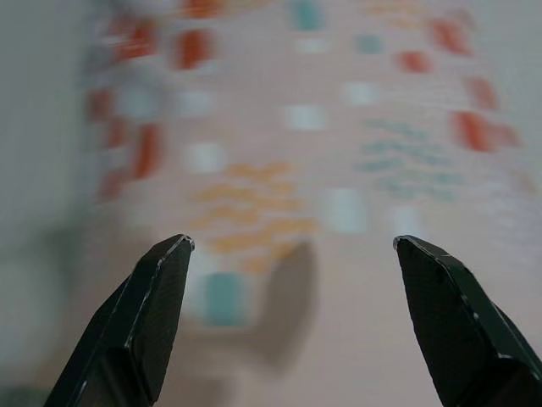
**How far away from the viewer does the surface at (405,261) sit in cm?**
10.7 centimeters.

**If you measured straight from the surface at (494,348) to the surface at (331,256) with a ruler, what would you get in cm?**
8.3 centimeters.

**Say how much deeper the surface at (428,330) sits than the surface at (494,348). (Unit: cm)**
2.4 centimeters.

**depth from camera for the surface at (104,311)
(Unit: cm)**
7.3 centimeters.

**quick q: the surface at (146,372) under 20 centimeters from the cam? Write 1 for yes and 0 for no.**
1

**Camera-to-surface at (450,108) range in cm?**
19.4 centimeters.

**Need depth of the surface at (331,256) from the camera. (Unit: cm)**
14.7 centimeters.

